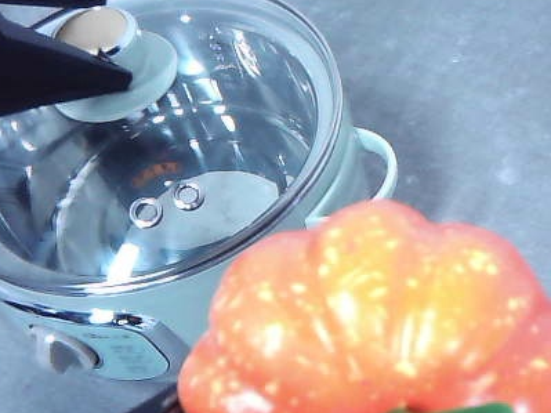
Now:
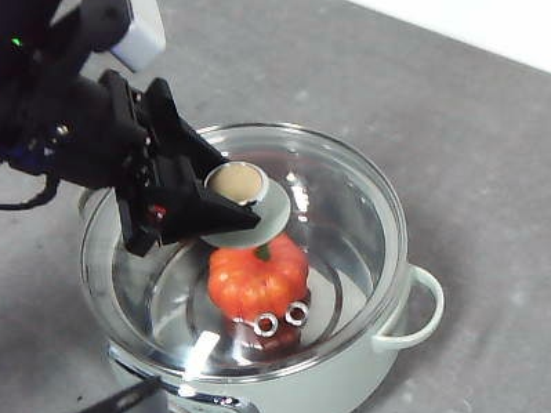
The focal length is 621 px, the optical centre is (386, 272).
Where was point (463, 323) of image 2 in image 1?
[441, 214]
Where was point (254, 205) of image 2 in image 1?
[116, 54]
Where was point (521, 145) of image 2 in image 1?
[495, 1]
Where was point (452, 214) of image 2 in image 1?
[418, 91]
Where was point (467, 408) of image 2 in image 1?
hidden
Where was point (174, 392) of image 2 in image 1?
[52, 321]
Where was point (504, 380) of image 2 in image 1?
hidden
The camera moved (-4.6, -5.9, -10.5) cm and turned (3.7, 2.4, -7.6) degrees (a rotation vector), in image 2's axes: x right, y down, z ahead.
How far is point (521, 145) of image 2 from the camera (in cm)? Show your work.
Same point in image 1: (495, 1)
Lens distortion: small
Corrected for the turn = (495, 1) rotated by (-3.7, -2.4, 7.6) degrees = (497, 64)
Disparity in y = 64 − 145 = -81 px
Pixels from centre = 64 − 272 = -208 px
Depth = (focal length × move down − pixels from centre × move ahead) / disparity = (621 × (-5.9) − (-208) × (-10.5)) / (-81) = (-3663.9 − 2184) / (-81) = -5847.9 / (-81) = 72.2 cm
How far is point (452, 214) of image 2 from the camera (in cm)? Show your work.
Same point in image 1: (418, 91)
Lens distortion: small
Corrected for the turn = (418, 91) rotated by (-3.7, -2.4, 7.6) degrees = (412, 138)
Disparity in y = 138 − 214 = -76 px
Pixels from centre = 138 − 272 = -134 px
Depth = (focal length × move down − pixels from centre × move ahead) / disparity = (621 × (-5.9) − (-134) × (-10.5)) / (-76) = (-3663.9 − 1407) / (-76) = -5070.9 / (-76) = 66.7 cm
